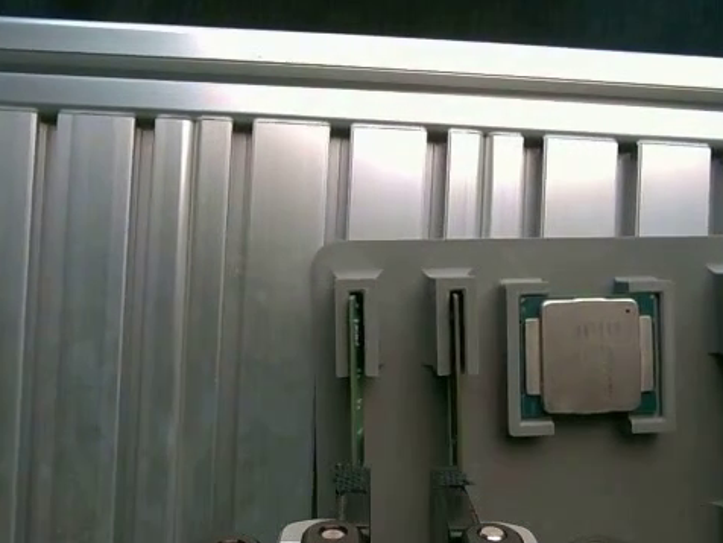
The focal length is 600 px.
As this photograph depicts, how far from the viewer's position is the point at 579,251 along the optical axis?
9.44 inches

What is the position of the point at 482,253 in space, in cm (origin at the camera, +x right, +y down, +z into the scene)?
(4.8, -0.7, 23.9)

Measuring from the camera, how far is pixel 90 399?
242 millimetres

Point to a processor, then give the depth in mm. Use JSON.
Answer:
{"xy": [590, 356], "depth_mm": 224}

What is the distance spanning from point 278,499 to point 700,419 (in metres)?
0.174

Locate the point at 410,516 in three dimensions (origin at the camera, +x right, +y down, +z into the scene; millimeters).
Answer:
(20, 96, 236)

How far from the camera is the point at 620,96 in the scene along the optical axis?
0.253m

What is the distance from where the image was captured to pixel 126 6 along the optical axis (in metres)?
1.081

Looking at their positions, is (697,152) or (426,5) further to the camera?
(426,5)

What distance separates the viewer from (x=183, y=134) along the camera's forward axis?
24.4 cm

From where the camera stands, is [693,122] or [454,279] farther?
[693,122]

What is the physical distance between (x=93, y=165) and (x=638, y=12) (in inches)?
46.26

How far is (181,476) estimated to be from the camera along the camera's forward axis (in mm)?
243

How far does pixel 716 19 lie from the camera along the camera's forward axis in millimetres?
1125

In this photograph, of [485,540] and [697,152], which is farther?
[697,152]

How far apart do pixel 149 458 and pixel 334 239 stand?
4.55 inches

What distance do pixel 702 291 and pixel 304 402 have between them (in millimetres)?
168

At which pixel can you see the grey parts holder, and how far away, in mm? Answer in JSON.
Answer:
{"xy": [585, 504], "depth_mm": 238}

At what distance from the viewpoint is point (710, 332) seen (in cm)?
23.9
